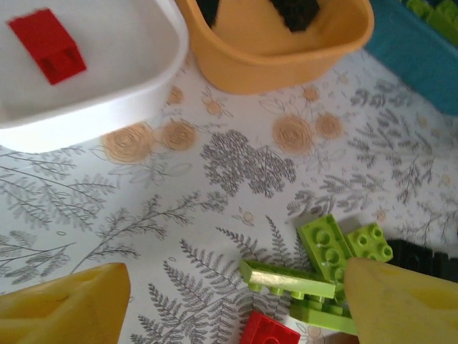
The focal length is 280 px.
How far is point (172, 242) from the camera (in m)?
0.210
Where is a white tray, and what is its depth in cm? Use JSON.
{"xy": [131, 41], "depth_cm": 25.3}
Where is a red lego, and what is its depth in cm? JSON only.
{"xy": [262, 330], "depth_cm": 18.6}
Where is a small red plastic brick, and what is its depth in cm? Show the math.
Location: (44, 36)
Opposite edges: (31, 56), (67, 31)
Size in pixels = √((67 − 31)² + (56 − 31)²) = 44 px
Physical size ≈ 3.2 cm
Depth = focal length × physical size ÷ size in pixels = 280 × 3.2 ÷ 44 = 20.4 cm
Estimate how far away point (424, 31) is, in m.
0.258
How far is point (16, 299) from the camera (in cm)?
6.8
